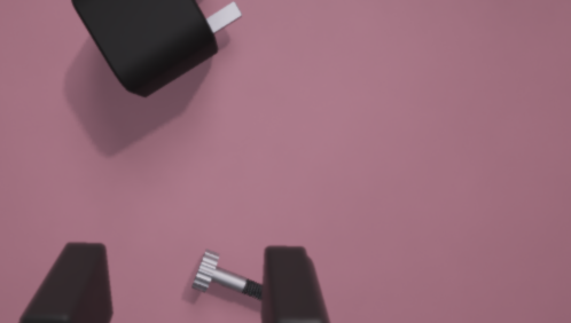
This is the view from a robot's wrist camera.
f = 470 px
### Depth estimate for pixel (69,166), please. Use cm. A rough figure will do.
~21 cm

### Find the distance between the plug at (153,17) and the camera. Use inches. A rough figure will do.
~7 in

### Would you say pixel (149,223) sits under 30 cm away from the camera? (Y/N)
Y

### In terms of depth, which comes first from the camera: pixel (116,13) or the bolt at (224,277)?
Pixel (116,13)

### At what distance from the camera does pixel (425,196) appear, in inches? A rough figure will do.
~9 in

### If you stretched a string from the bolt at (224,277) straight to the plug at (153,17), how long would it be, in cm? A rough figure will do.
~11 cm

